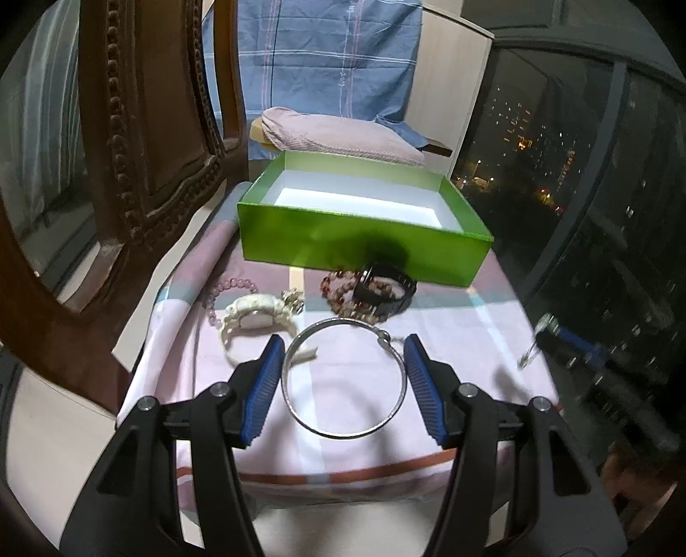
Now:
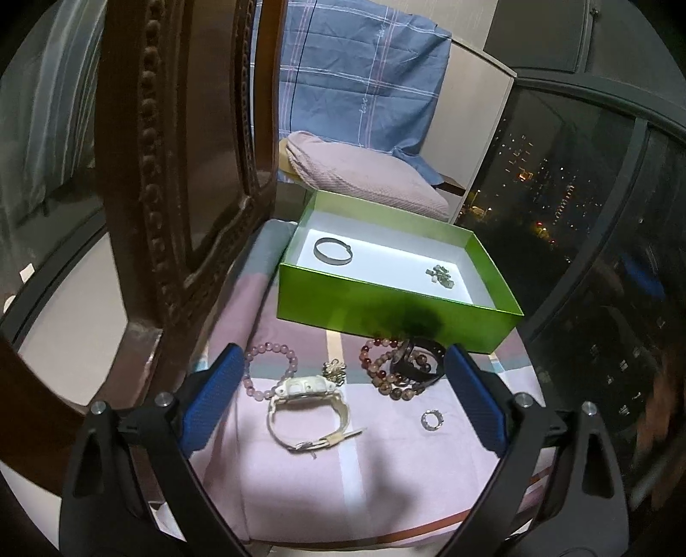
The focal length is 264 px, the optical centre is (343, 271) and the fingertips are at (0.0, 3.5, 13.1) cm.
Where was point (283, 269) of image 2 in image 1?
[242, 207]
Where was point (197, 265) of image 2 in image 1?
[161, 203]
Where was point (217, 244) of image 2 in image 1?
[180, 189]
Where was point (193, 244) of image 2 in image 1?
[156, 185]
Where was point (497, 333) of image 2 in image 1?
[472, 264]
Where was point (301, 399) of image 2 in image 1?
[253, 320]
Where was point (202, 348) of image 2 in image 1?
[168, 278]
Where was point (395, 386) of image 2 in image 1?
[354, 312]
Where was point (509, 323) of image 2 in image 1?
[481, 251]
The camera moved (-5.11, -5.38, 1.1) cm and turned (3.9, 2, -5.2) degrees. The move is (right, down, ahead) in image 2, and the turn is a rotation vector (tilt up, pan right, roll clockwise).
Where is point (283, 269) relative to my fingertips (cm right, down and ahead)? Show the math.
In image 1: (242, 207)
Lens distortion: too large to triangulate
Estimated depth ≈ 23.1 cm
Right of the camera = (x − centre x) × depth / focal length = (283 − 343) × 23.1 / 264 = -5.2 cm
Down from the camera = (y − centre y) × depth / focal length = (269 − 271) × 23.1 / 264 = -0.2 cm
From the fingertips = (right, down, depth) − fingertips = (-5.2, -0.2, 23.1) − (0.0, 3.5, 13.1) = (-5.2, -3.7, 10.0) cm
Is that point where the fingertips would close? no
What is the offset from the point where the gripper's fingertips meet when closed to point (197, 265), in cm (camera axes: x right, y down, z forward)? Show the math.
In image 1: (161, 203)
Lens distortion: too large to triangulate
Estimated depth ≈ 16.3 cm
Right of the camera ≈ -10.1 cm
Down from the camera ≈ -0.5 cm
From the fingertips = (right, down, depth) − fingertips = (-10.1, -0.5, 16.3) − (0.0, 3.5, 13.1) = (-10.1, -4.0, 3.2) cm
Is that point where the fingertips would close? no
